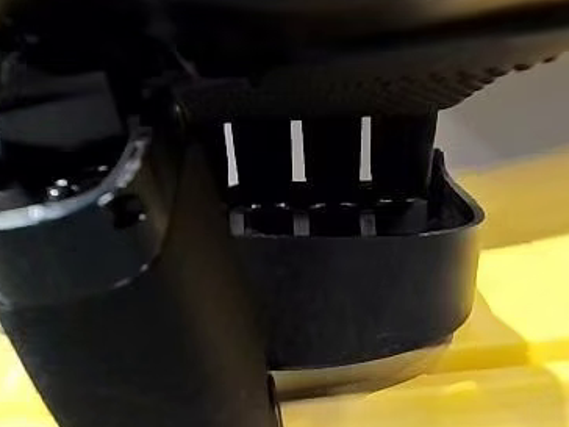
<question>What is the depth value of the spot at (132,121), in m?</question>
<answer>0.06</answer>
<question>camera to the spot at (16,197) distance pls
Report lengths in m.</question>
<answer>0.06</answer>
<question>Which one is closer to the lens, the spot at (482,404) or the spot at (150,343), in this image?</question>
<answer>spot at (150,343)</answer>
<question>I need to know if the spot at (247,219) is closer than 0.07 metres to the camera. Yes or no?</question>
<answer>no</answer>
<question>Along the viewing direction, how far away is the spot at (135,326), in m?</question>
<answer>0.06</answer>
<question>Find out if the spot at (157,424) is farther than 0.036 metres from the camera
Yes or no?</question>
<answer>yes</answer>
